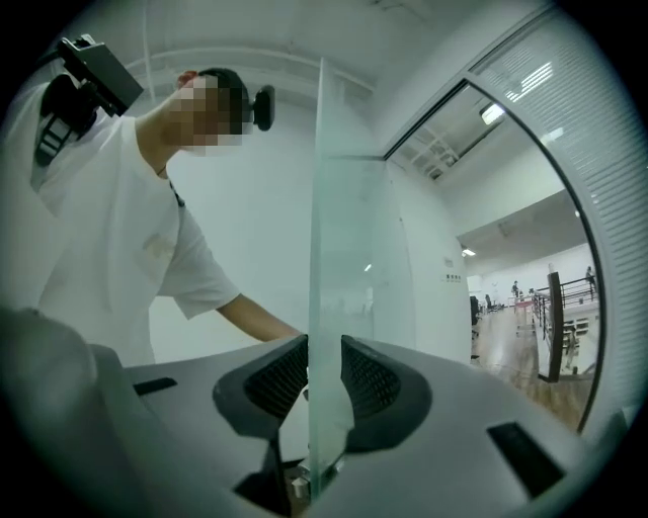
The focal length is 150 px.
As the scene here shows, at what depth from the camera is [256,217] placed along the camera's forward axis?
2.809ft

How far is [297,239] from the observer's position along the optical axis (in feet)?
2.999

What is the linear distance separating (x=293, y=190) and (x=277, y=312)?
78.0 cm

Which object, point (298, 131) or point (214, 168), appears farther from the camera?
point (298, 131)

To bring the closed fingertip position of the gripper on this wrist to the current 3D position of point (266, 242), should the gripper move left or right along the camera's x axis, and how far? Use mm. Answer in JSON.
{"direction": "left", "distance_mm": 324}

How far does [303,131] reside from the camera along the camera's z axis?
3.840ft

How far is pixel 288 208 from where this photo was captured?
3.078 ft

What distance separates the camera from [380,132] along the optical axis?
3.950 ft

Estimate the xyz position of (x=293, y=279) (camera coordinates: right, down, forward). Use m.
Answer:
(-0.177, 0.118, 0.851)

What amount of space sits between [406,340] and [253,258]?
101.5cm

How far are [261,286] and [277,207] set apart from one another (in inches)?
19.41

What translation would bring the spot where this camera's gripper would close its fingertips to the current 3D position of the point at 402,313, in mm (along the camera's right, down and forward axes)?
(485, 279, 743)

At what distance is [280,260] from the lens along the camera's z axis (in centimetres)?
85.1

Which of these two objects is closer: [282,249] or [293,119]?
[282,249]

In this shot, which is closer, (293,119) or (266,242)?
(266,242)

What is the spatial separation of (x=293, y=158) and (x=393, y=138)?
85.7cm

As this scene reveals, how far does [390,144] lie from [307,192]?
0.864m

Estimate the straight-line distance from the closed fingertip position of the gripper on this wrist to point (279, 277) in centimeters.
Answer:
76.1

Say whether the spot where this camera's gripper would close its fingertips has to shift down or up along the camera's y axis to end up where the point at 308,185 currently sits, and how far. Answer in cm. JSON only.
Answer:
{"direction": "up", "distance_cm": 58.1}

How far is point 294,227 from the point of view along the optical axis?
3.037 ft

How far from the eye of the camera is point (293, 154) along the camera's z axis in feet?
3.481

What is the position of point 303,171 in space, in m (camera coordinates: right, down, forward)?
(-0.159, -0.658, 1.051)

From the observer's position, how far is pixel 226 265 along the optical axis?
738mm

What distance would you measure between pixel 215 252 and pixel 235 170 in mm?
584

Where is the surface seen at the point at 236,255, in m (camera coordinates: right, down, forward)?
(-0.481, -0.020, 0.769)
